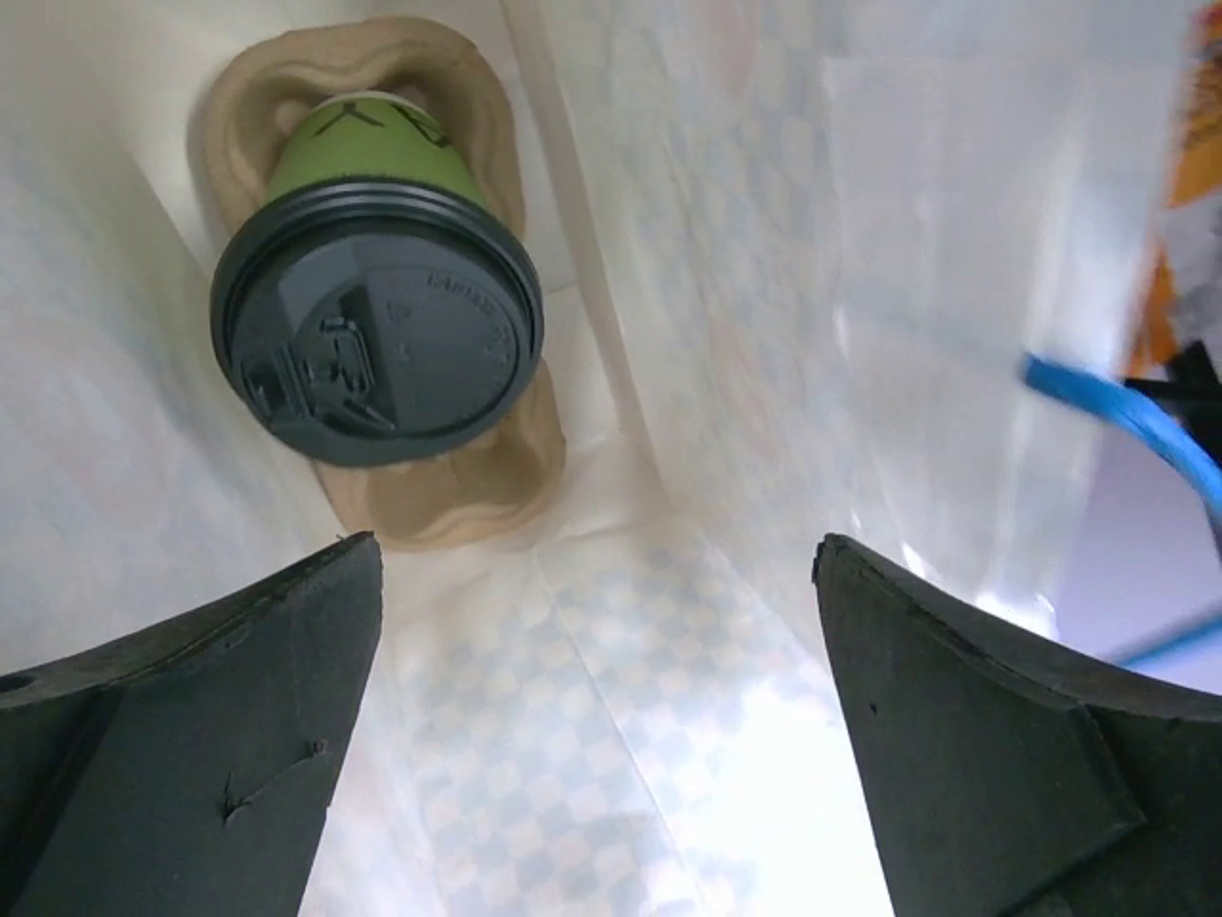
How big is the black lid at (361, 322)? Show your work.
Actual size ≈ 8.6 cm
Edge pixels: (212, 322), (543, 322)
Apparent size = 543 − 212 = 331 px
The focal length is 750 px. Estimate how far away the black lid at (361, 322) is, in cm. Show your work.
Distance from the camera = focal length × actual size / apparent size = 750 × 8.6 / 331 = 19.5 cm
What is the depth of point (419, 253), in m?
0.186
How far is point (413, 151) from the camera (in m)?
0.214
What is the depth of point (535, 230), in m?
0.344
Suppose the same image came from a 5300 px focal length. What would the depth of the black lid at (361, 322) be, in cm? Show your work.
Distance from the camera = focal length × actual size / apparent size = 5300 × 8.6 / 331 = 137.7 cm
